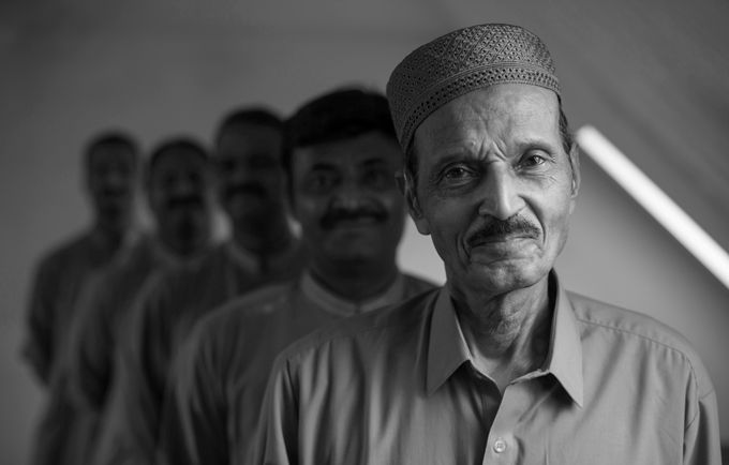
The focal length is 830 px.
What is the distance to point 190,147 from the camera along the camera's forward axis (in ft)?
6.46

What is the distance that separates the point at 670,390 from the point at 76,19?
219 cm

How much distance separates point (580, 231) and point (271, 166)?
575 millimetres

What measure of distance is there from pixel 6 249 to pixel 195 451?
61.7 inches

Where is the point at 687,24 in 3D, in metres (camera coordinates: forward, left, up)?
(1.03, -0.40, 0.26)

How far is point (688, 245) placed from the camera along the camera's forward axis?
41.8 inches

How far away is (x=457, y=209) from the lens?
80 cm

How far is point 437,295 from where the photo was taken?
0.93 m

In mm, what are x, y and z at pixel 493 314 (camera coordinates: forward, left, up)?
(830, -129, -82)

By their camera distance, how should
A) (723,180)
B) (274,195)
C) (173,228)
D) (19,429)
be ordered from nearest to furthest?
(723,180) → (274,195) → (173,228) → (19,429)

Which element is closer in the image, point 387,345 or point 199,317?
point 387,345

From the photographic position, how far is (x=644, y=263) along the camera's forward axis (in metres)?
1.17

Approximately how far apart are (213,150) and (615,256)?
35.1 inches

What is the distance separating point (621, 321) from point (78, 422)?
5.30ft

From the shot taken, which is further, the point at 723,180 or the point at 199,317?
the point at 199,317

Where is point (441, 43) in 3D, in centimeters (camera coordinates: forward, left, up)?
(82, -8, 19)

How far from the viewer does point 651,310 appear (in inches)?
45.5

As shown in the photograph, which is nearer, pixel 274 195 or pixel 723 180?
pixel 723 180

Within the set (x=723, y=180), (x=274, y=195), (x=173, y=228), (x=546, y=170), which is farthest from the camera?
(x=173, y=228)

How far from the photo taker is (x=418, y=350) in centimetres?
87

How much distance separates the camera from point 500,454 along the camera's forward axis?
0.78m

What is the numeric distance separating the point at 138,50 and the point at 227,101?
0.38 meters

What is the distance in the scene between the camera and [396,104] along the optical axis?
0.88 m
